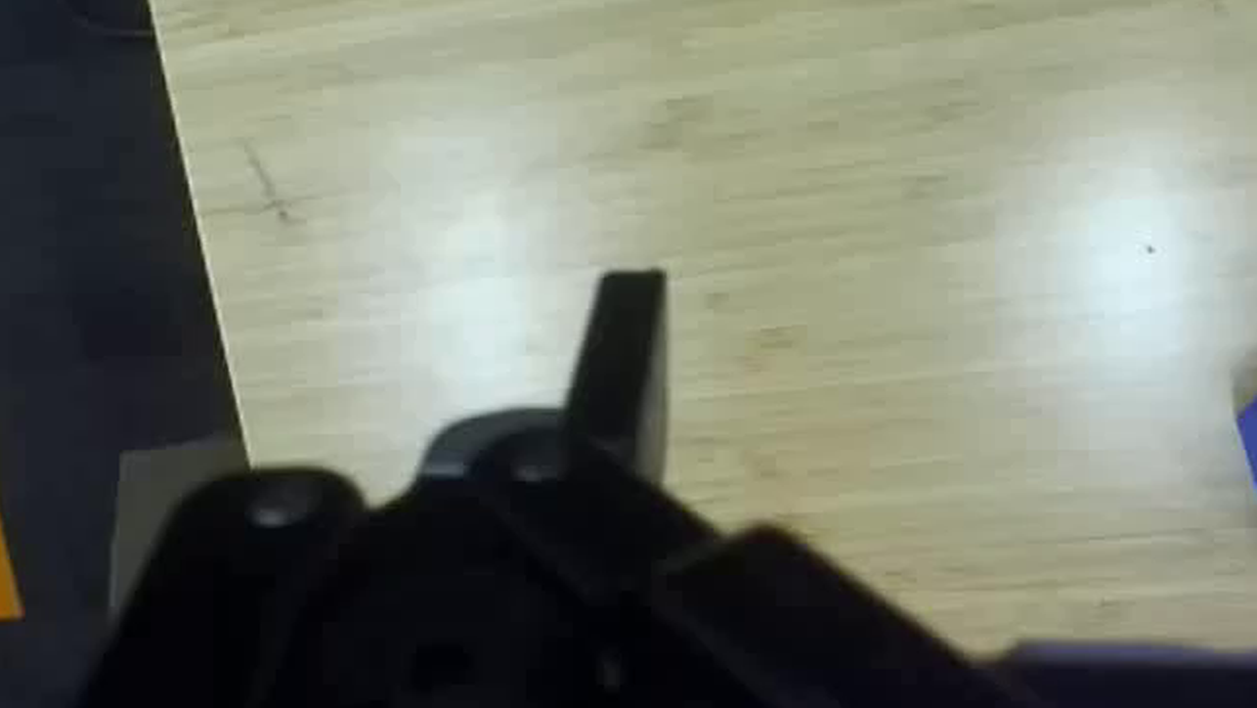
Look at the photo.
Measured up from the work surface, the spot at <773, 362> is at 0.0 cm.
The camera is 49.1 cm above the work surface.
